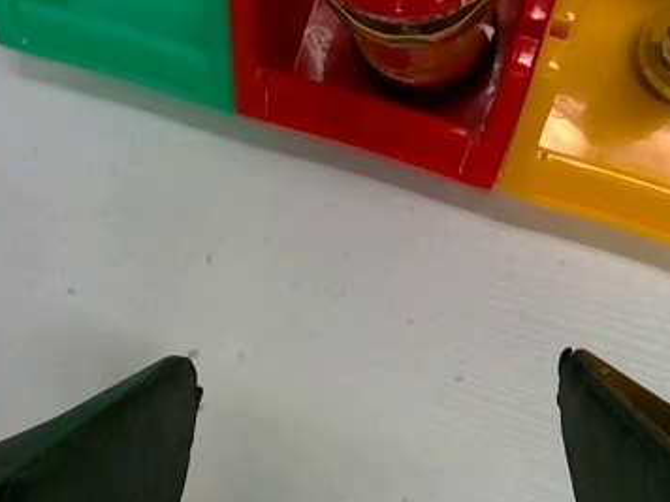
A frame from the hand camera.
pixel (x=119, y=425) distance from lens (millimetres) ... 111
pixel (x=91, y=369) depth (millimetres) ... 376
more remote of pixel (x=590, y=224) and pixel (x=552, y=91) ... pixel (x=590, y=224)
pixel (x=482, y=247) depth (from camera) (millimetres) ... 344
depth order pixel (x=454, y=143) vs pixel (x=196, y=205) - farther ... pixel (x=196, y=205)
